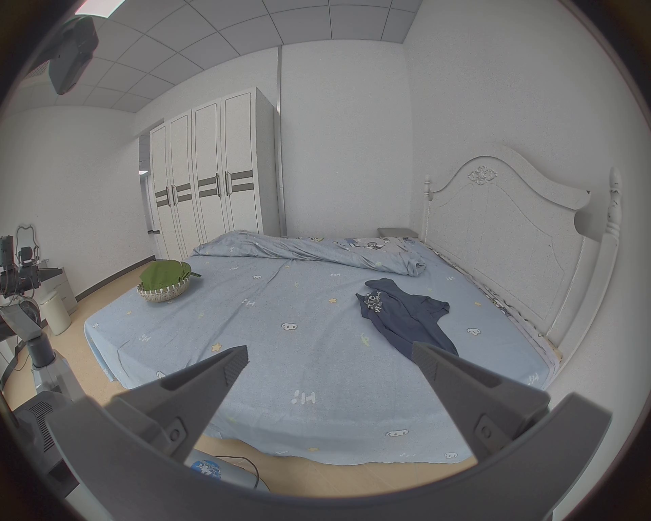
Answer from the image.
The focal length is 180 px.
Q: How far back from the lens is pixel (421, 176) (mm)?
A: 1531 mm
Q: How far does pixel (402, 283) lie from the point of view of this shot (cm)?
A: 78.8 cm
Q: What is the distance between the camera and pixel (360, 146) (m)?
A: 1.750 m
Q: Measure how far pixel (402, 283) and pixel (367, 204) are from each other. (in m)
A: 1.420 m
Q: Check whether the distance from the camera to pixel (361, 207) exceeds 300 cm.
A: no
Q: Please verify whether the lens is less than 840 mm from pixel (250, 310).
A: yes
